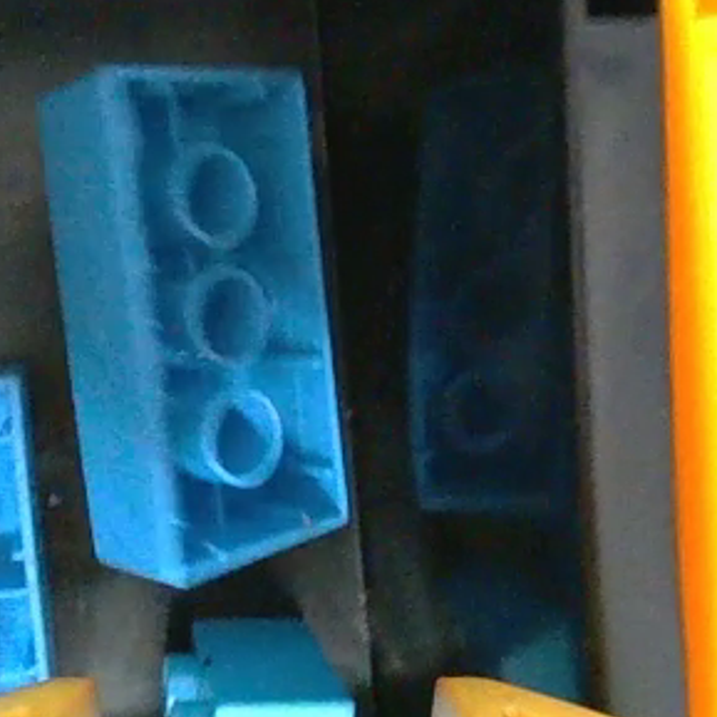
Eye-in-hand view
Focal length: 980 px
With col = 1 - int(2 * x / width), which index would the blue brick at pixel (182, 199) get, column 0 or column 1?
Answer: column 1
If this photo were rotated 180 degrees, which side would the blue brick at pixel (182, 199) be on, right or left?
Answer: right
